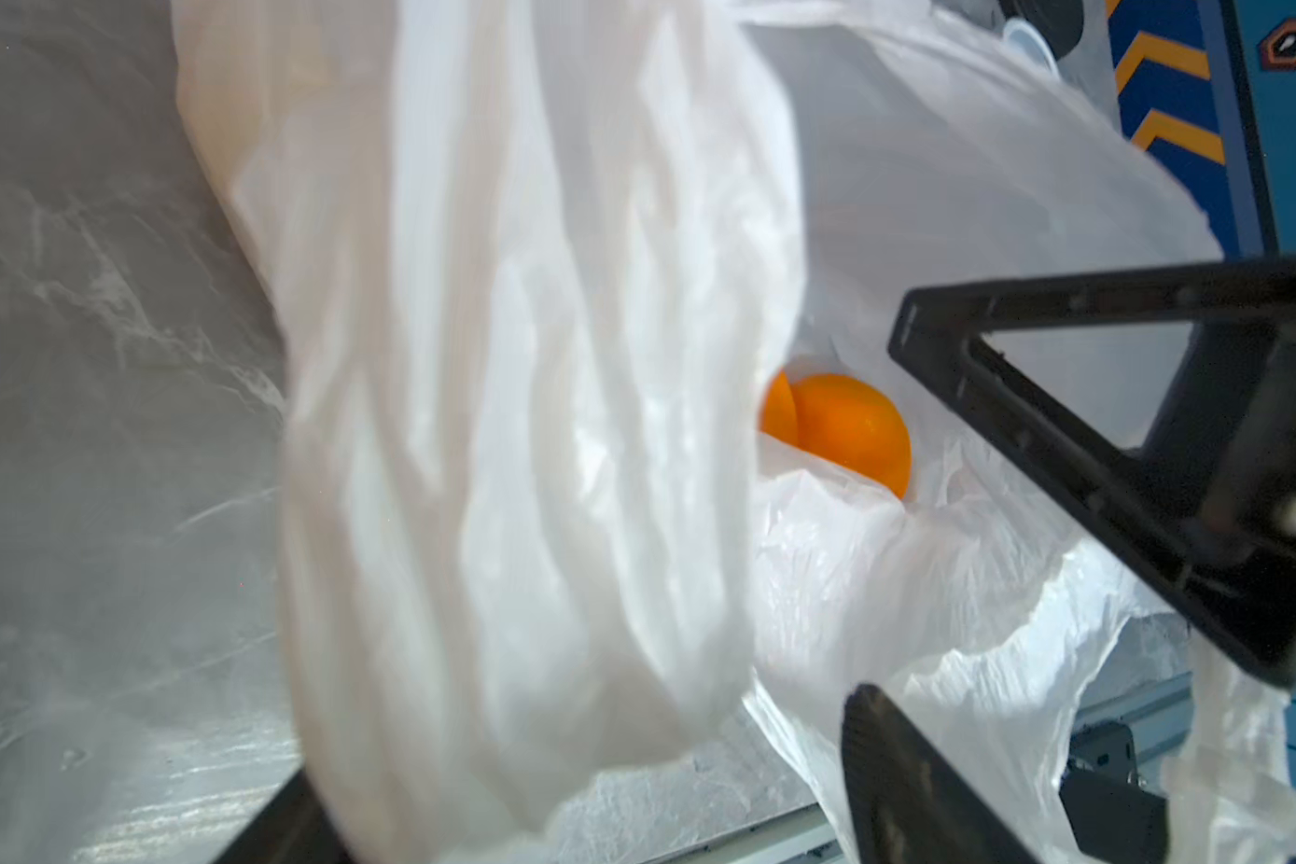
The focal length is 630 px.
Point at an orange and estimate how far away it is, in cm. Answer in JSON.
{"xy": [850, 425], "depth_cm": 29.5}
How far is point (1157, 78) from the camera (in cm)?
65.8
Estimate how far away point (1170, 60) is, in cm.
64.8
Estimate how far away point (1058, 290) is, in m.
0.12
